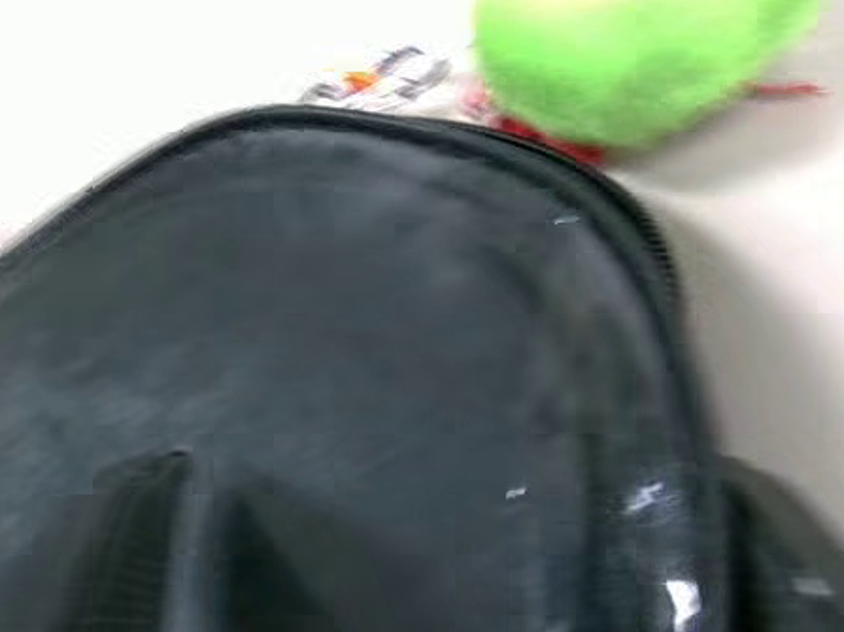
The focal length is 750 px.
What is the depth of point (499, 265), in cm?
11.7
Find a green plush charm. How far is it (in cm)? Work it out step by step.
Location: (605, 46)
Opposite edges: (476, 49), (782, 49)
Size in the image = 782 − 476 = 306 px
Physical size ≈ 5.3 cm
Depth = focal length × physical size ÷ size in the image = 750 × 5.3 ÷ 306 = 13.0 cm
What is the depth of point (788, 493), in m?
0.080
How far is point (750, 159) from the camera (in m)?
0.139
